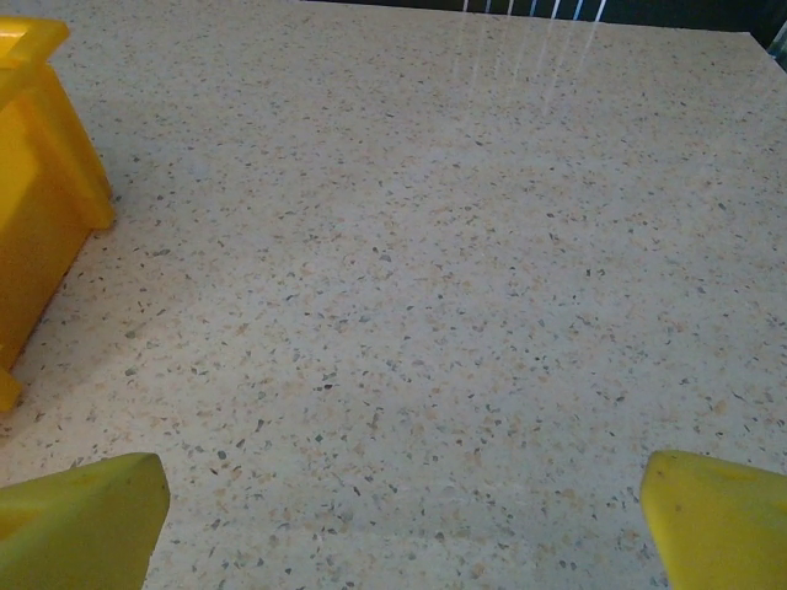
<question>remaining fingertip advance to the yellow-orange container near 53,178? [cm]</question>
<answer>11.9 cm.</answer>
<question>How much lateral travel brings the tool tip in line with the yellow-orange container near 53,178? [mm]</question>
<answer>136 mm left.</answer>
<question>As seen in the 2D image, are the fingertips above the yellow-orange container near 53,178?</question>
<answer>No.</answer>
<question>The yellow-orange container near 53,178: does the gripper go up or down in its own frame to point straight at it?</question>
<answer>Up.</answer>
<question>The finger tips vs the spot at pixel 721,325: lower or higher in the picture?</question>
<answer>Lower.</answer>
